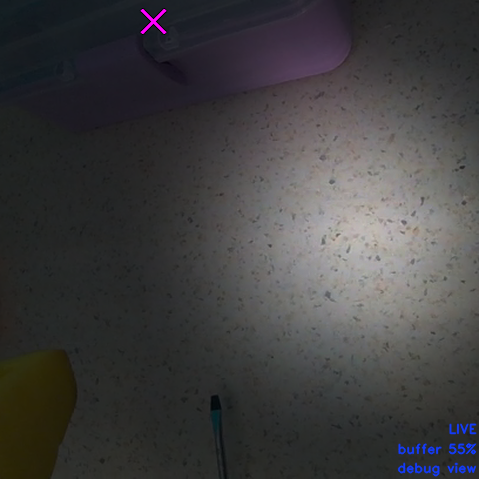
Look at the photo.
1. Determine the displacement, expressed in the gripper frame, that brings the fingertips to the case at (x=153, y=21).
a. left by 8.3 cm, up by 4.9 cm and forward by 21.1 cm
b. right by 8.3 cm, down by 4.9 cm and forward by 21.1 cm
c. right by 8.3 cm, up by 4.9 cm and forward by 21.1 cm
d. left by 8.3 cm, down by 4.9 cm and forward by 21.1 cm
a
